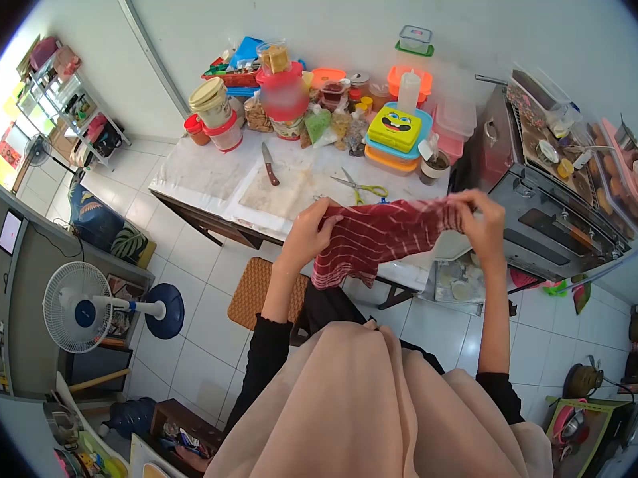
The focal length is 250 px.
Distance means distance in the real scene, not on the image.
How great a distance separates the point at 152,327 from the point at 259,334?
1498 mm

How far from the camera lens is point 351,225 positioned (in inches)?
17.25

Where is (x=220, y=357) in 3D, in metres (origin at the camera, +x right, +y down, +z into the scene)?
(-0.576, 0.688, 1.227)

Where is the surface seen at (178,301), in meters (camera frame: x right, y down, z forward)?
(-0.912, 0.402, 1.372)

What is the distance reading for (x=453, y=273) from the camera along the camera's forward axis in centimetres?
112.4

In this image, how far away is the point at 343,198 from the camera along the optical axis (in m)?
0.714

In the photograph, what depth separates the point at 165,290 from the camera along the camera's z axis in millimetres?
1435

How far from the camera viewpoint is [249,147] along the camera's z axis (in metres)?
0.831

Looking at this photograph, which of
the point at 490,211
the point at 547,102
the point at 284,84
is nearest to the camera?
the point at 490,211

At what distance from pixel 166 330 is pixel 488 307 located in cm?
170.1

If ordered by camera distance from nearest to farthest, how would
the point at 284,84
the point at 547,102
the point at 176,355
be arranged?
the point at 547,102, the point at 284,84, the point at 176,355

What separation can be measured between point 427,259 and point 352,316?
0.253 m

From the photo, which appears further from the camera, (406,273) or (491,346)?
(406,273)

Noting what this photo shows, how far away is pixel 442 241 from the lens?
1.979 ft

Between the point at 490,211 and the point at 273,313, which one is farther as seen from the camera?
the point at 273,313

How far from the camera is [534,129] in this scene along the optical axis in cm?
38.6

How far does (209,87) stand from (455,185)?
1.003m

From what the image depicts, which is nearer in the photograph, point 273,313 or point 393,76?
point 273,313

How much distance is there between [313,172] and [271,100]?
0.267m

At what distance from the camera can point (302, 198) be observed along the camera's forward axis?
28.65 inches

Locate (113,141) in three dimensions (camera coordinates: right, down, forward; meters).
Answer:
(-2.369, -1.106, 1.887)

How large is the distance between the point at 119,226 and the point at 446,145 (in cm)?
173.2

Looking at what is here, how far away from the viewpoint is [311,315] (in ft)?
2.195
